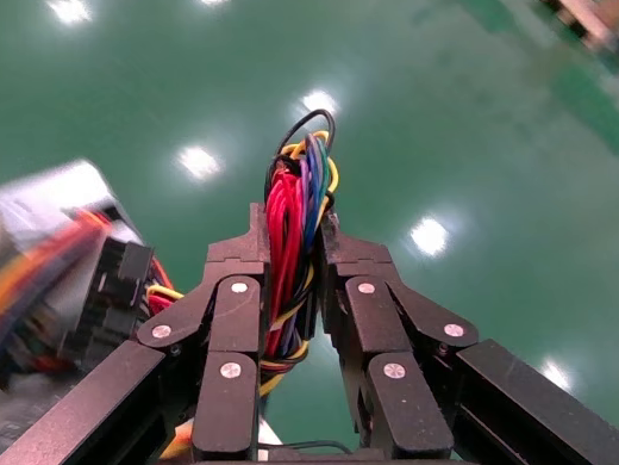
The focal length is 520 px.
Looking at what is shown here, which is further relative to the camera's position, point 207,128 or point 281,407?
point 207,128

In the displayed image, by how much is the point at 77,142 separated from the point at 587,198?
303.0 centimetres

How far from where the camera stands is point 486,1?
14.237 ft

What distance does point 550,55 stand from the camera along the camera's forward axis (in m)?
4.550

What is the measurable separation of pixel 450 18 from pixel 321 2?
1345 millimetres

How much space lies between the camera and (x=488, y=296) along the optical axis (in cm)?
224.7

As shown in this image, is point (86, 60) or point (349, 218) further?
point (349, 218)

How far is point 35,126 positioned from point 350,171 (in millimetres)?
1197

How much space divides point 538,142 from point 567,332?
1423 mm

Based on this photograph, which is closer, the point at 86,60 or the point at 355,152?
the point at 86,60

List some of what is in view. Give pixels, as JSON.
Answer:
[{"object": "wires", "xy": [291, 200]}]

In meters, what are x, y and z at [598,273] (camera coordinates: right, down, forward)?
(1.515, 0.215, 2.898)

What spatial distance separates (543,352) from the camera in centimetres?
226.2

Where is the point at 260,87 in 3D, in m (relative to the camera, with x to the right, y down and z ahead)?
(-0.201, -0.582, 2.063)

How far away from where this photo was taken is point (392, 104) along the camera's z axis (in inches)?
102.55

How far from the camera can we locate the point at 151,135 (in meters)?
1.623

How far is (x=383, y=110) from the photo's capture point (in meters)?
2.528

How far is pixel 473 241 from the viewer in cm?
238.8
